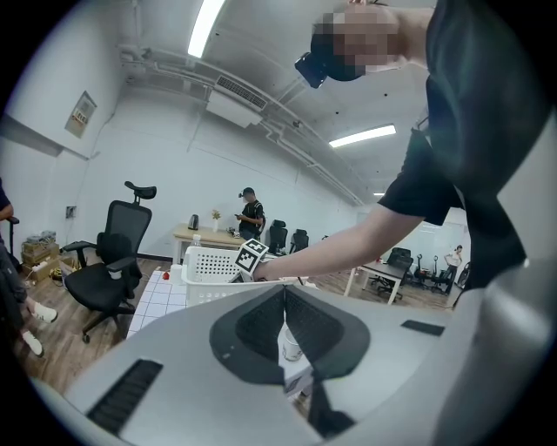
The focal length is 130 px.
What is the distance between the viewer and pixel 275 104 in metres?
2.09

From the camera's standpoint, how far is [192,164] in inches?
78.98

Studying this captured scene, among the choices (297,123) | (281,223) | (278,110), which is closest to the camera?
(297,123)

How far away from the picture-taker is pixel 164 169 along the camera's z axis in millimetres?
1716

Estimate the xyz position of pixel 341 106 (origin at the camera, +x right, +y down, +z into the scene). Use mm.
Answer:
(1261, -2378, 2026)

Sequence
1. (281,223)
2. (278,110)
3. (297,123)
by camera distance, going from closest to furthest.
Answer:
(297,123), (278,110), (281,223)

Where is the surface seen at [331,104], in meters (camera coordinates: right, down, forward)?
(1.042, -2.421, 2.040)

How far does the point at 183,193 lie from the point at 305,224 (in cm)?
316.8

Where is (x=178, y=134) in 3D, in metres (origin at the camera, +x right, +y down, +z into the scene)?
(-1.806, -1.577, 1.743)

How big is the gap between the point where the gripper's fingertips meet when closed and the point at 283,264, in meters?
0.23

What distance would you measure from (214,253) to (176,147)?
250.9 centimetres

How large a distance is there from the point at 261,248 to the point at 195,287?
203mm

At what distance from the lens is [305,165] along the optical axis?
369.9 centimetres

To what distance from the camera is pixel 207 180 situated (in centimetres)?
221.7

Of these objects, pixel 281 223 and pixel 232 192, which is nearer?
pixel 232 192

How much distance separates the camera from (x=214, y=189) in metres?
2.32

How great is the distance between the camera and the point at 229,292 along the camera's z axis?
25.2 cm

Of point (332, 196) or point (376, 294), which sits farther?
point (332, 196)

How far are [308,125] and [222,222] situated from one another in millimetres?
2462

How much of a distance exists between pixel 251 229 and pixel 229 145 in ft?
5.83

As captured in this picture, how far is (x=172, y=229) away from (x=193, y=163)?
4.069 ft

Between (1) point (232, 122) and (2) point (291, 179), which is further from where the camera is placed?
(2) point (291, 179)

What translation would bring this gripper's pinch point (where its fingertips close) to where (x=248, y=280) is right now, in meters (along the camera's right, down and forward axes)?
(-0.095, 0.108, 0.231)

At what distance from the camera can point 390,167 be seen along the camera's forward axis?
3468mm

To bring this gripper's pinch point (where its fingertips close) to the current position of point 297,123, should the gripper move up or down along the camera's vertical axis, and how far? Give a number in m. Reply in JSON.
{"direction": "up", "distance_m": 1.757}

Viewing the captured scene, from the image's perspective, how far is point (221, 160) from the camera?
231.7 cm

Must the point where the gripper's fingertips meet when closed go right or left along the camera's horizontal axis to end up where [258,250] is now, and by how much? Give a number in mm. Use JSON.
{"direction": "left", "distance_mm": 67}
